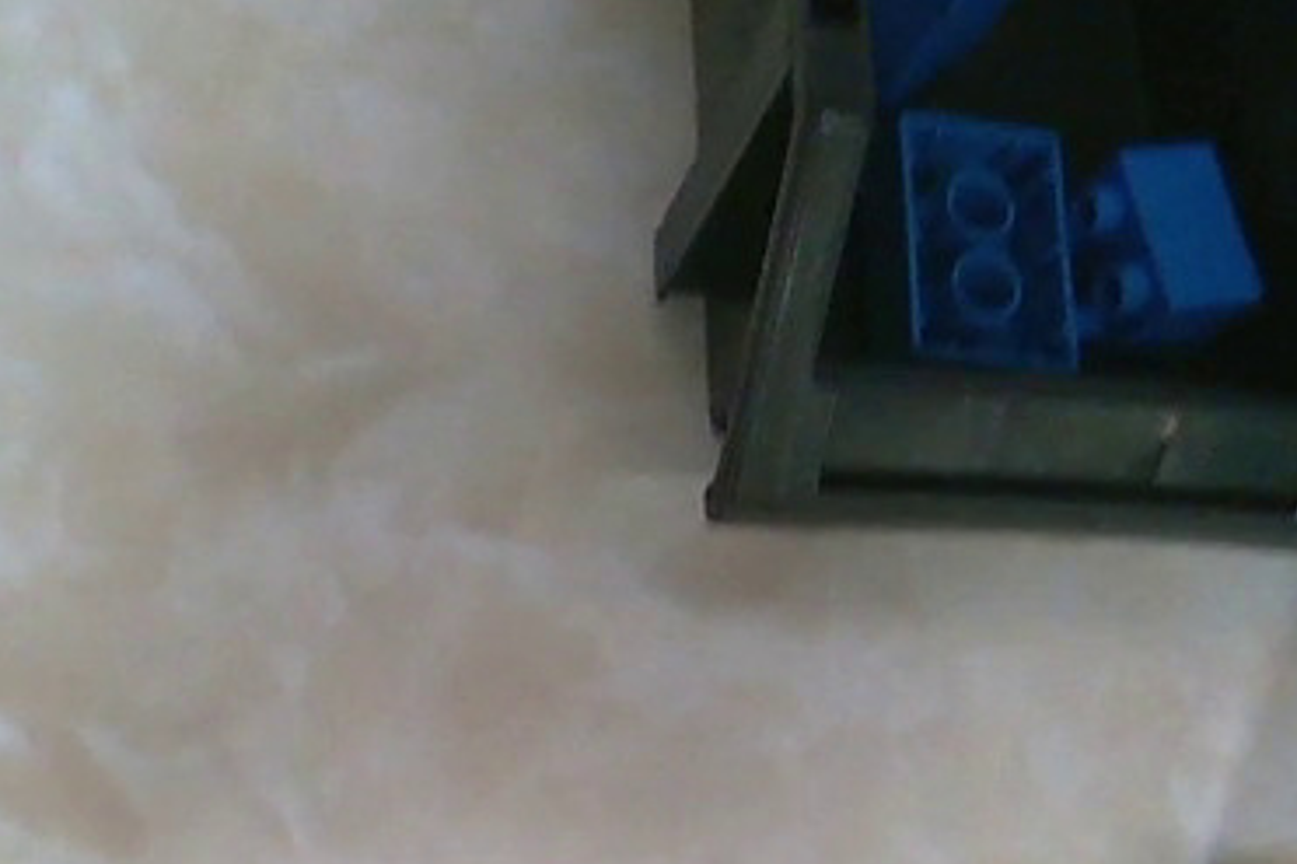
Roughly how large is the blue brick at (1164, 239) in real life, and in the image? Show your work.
Real size ~ 3.5 cm
Edges: (1158, 144), (1171, 340)
Size in the image = sqrt((1171 - 1158)**2 + (340 - 144)**2) = 196 px
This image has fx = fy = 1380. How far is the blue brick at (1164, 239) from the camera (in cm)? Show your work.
Distance = focal length * real size / size in the image = 1380 * 3.5 / 196 = 24.6 cm
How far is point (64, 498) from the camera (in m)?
0.228
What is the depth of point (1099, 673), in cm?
25.4
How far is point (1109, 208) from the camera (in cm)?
24.5
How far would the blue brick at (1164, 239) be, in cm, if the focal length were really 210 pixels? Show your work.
Distance = focal length * real size / size in the image = 210 * 3.5 / 196 = 3.8 cm
